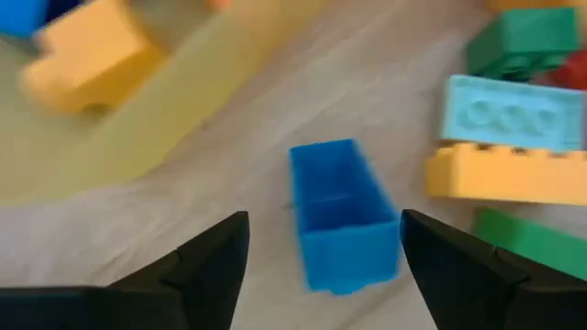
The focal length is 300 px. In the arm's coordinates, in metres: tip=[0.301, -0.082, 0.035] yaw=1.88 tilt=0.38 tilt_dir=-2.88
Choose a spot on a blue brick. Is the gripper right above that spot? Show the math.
Blue brick: pixel (341, 213)
Going straight down, the gripper lands at: (315, 210)
Error right in the image ~ 0.012 m
Error up in the image ~ -0.001 m
Image right, in the arm's axes = (cos(yaw), sin(yaw)) = (cos(1.88), sin(1.88)) = (-0.304, 0.953)
Image up, in the arm's axes = (-sin(yaw), cos(yaw)) = (-0.953, -0.304)
Move = error right * image right + error up * image up = 0.012 * (-0.304, 0.953) + (-0.001) * (-0.953, -0.304) = (-0.003, 0.012) m
New position = tip + move = (0.301, -0.082) + (-0.003, 0.012) = (0.298, -0.070) m
Distance to move = sqrt((-0.003)**2 + 0.012**2) = 0.012 m
Lined up (within 0.02 m)? 0.012 < 0.02, so yes
